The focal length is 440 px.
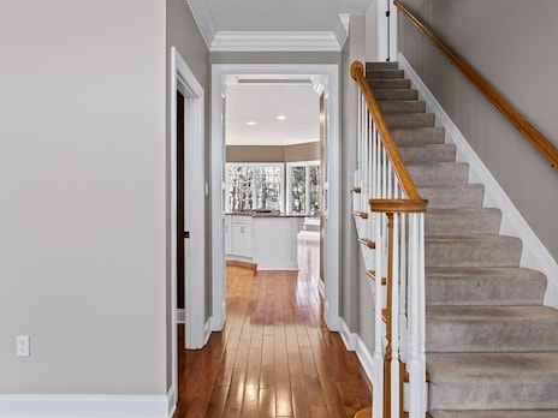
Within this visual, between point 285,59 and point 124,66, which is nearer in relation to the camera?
point 124,66

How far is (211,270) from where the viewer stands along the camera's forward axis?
13.0 feet

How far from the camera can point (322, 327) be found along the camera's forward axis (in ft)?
13.5

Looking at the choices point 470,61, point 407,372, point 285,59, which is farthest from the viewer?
point 285,59

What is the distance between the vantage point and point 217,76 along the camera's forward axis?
12.9 ft

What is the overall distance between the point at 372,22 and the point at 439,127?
3.31 m

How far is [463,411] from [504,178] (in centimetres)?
157

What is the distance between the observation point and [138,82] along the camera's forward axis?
2344mm

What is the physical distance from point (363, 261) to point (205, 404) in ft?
4.54

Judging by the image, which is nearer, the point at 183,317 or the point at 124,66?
the point at 124,66

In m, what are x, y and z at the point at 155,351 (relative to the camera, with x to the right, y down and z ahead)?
(-0.67, 0.77, 2.38)

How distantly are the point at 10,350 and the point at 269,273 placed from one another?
472cm

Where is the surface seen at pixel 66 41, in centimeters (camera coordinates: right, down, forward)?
(-115, -91, 233)

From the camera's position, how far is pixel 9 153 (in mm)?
2347

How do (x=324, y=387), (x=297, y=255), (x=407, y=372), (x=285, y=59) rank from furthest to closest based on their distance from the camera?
(x=297, y=255), (x=285, y=59), (x=324, y=387), (x=407, y=372)

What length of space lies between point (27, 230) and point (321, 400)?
6.32 feet

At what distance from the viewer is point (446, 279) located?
96.0 inches

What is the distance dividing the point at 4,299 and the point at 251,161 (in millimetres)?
10093

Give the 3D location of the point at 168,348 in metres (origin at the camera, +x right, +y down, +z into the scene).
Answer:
(-0.62, 0.78, 2.47)

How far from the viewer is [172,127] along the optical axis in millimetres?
2482

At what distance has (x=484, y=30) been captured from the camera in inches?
124

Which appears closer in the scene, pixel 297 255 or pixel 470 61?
pixel 470 61

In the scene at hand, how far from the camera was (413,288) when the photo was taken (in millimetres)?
1803
